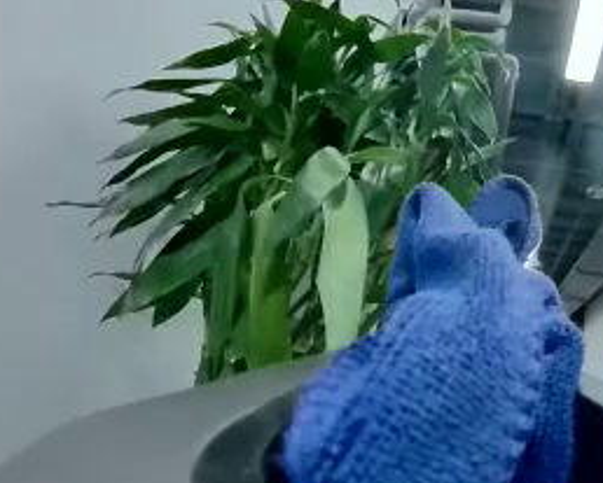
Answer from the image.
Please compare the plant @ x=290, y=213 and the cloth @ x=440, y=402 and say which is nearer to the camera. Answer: The closer one is the cloth.
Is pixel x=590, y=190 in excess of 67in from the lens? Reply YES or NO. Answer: YES
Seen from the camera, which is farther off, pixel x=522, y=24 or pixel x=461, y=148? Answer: I think pixel x=522, y=24.
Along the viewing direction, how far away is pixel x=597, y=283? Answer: Roughly 149in.
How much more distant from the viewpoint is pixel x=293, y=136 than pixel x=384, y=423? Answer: Close to 16in.
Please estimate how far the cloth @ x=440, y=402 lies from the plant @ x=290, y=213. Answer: 9in
